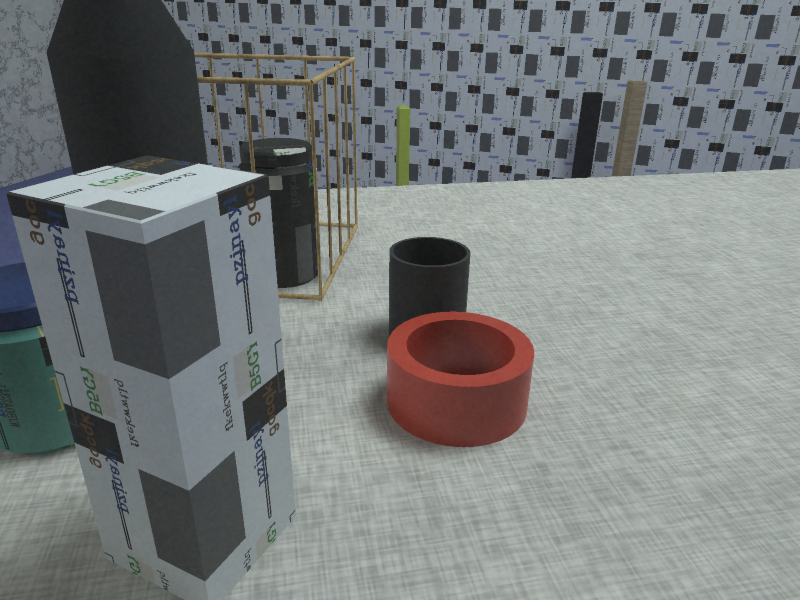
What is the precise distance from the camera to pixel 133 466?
0.907ft

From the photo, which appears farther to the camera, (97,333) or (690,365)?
(690,365)

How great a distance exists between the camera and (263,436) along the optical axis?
1.007 ft

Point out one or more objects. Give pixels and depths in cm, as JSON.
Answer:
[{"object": "mug", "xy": [425, 281], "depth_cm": 49.0}, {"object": "jar", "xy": [288, 204], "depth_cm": 58.6}]

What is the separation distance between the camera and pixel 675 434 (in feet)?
1.400

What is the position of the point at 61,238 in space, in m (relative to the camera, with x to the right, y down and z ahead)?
(-0.128, -0.023, 0.234)

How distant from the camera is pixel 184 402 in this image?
0.250 metres

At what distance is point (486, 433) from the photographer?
410 mm

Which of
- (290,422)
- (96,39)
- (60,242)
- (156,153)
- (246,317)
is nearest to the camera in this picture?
(60,242)

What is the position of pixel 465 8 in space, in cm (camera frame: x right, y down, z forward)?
(34.5, -153.7, 328.1)

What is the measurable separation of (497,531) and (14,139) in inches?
176.69

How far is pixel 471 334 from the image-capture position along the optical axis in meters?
0.474

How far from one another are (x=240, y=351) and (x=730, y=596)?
270 mm

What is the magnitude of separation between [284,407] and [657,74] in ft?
10.963

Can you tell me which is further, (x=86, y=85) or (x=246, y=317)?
(x=86, y=85)

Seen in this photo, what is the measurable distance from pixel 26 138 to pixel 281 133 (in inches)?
65.06

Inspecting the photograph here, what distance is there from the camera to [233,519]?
0.299 metres

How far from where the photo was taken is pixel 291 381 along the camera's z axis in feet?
1.568
